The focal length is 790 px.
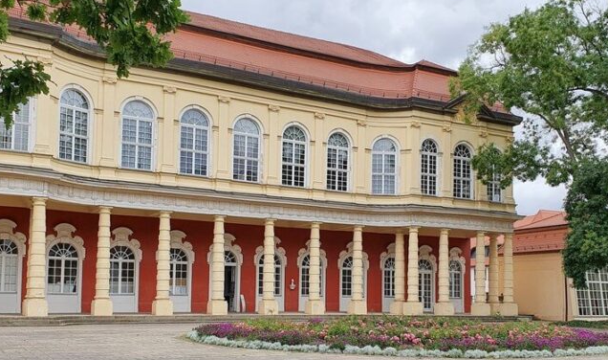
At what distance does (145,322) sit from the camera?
1093 inches

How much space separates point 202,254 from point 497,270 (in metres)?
14.1

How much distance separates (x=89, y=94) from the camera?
28.9m

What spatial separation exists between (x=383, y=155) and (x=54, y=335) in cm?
1910

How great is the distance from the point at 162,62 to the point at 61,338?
12338 mm

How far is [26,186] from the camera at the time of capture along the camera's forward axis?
25.8 metres

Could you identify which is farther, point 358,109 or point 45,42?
point 358,109

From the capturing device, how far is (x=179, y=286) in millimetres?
32765

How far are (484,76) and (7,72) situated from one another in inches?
1023

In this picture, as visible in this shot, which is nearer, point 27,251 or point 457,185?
point 27,251

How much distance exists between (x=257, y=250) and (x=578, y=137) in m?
14.4

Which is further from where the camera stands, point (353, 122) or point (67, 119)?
point (353, 122)

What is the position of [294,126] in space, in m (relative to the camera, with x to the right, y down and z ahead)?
(-0.39, -2.29, 34.15)

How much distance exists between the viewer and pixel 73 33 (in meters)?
28.6

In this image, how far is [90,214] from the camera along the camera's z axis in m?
30.6

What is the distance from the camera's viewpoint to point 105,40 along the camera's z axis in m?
8.75

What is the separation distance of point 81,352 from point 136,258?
1644 centimetres

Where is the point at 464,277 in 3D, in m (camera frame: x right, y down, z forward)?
(8.15, 4.94, 40.24)

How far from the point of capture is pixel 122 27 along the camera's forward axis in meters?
8.45

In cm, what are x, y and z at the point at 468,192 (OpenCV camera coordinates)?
(775, 61, 3713)

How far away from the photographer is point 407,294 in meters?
36.4
